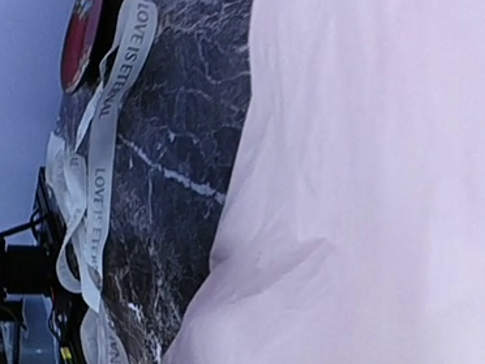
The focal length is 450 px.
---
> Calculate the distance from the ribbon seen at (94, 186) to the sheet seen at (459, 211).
~33.4 centimetres
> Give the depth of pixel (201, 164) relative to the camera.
~26.5 centimetres
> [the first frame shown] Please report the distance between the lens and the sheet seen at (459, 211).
~12.9 centimetres
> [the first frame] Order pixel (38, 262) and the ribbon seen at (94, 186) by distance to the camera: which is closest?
The ribbon seen at (94, 186)
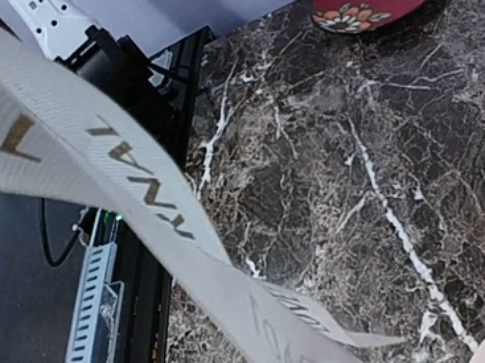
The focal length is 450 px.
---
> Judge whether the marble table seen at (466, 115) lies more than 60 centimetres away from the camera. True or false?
False
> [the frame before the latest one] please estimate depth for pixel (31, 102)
~61.1 centimetres
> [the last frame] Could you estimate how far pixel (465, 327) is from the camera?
~23.4 centimetres
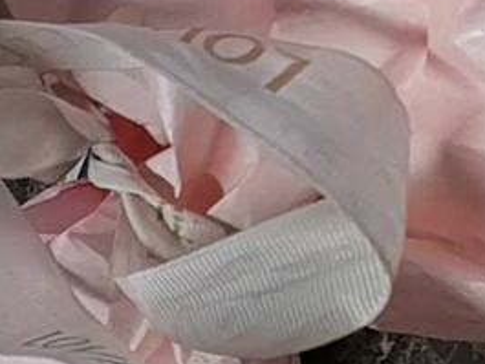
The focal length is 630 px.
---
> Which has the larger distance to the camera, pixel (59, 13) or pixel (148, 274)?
Pixel (59, 13)
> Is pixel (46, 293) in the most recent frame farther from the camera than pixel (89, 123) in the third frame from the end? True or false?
False
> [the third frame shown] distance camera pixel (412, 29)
~10.3 centimetres
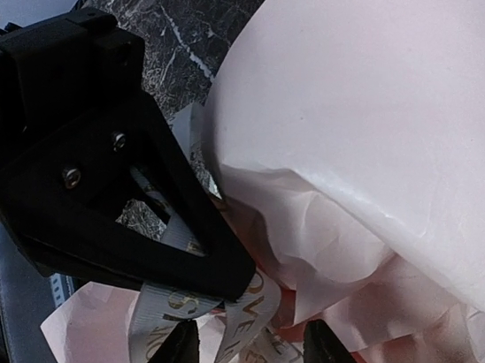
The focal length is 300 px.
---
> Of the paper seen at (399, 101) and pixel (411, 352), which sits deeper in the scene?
Pixel (411, 352)
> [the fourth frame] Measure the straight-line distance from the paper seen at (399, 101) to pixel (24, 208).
~9.6 centimetres
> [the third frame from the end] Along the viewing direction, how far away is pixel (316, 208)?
~34.9 centimetres
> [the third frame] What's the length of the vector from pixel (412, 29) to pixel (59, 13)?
~7.6 centimetres
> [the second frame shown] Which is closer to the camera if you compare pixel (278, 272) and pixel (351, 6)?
Pixel (278, 272)
